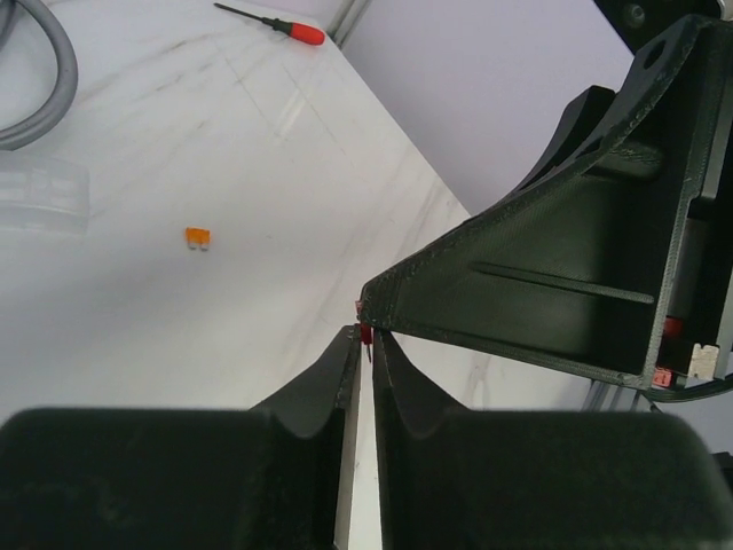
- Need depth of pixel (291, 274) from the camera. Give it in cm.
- 40.3 centimeters
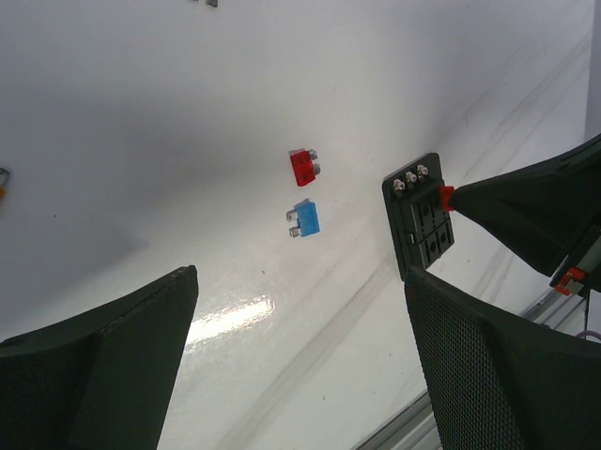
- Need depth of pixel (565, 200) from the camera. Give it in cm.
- 20.2 centimeters
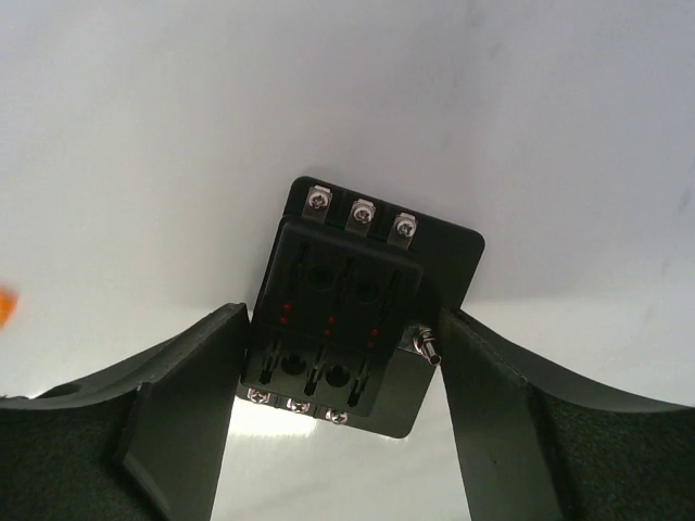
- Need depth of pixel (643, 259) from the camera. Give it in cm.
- 16.0 centimeters
